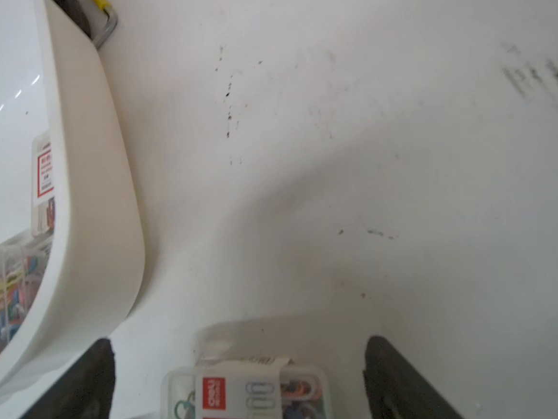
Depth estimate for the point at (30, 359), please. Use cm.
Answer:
approx. 11.6cm
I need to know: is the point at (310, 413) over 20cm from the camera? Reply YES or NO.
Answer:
NO
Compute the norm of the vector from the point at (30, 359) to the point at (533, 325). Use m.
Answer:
approx. 0.183m
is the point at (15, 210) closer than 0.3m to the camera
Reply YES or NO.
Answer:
YES
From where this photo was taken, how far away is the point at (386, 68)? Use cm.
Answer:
approx. 16.9cm
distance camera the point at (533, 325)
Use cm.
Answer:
approx. 13.1cm
